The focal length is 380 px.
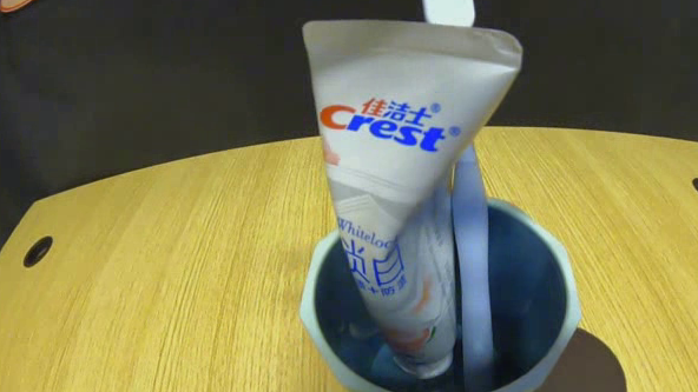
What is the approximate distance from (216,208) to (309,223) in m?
0.101

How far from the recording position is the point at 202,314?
0.797ft

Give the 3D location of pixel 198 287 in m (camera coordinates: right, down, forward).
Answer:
(-0.117, 0.071, 0.265)

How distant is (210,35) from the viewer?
0.331 m

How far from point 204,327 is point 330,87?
0.720 feet

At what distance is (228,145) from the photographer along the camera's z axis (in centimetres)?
43.3

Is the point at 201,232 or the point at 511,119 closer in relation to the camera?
the point at 201,232

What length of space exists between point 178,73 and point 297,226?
0.783 feet

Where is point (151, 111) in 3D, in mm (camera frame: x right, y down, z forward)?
(-230, -123, 387)

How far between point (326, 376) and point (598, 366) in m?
0.164

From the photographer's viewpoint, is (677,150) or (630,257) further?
(677,150)

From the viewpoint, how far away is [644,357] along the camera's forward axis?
6.29 inches

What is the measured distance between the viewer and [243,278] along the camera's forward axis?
0.266m

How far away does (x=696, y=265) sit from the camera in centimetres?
21.2

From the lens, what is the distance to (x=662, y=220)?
0.261 meters

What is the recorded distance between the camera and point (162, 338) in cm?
23.1

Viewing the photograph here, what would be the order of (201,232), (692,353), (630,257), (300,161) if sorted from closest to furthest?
1. (692,353)
2. (630,257)
3. (201,232)
4. (300,161)

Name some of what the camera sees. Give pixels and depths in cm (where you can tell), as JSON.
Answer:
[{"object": "cup", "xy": [532, 304]}, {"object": "toothbrush", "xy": [468, 247]}, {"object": "toothpaste tube", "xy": [401, 190]}, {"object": "dark round coaster", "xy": [571, 391], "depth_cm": 15.4}]
